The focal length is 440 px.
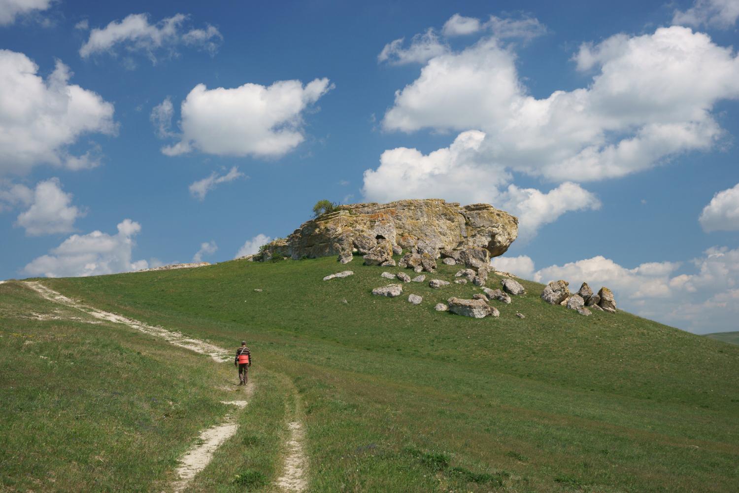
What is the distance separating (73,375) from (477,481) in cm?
1736

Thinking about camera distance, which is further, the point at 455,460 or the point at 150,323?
the point at 150,323

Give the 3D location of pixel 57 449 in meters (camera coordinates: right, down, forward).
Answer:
(-8.40, 5.47, 11.80)

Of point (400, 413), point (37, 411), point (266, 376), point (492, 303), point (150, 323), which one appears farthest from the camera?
point (492, 303)

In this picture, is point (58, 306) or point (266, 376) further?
point (58, 306)

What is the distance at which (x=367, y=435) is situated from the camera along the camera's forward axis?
1644 cm

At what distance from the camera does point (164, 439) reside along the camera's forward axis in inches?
591

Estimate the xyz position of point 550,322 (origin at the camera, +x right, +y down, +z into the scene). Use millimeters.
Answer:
(28265, 11915, 68500)

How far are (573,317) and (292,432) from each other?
65.4 meters

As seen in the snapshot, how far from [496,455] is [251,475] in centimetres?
965

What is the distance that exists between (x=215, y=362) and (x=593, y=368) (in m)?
43.8

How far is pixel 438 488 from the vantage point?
452 inches

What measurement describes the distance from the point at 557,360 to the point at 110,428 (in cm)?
5287

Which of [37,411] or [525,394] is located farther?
[525,394]

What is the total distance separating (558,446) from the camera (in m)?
20.9

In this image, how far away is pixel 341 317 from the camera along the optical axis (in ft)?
228

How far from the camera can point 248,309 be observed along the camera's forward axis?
73.6 m

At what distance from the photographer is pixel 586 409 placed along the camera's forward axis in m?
34.2

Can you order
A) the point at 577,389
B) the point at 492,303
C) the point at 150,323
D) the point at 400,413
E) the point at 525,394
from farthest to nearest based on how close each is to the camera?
1. the point at 492,303
2. the point at 150,323
3. the point at 577,389
4. the point at 525,394
5. the point at 400,413

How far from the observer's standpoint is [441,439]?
57.7 feet

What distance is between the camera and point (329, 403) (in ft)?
75.5

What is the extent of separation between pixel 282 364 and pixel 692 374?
49.6m

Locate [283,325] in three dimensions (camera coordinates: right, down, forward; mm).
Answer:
(-13016, 11904, 65875)
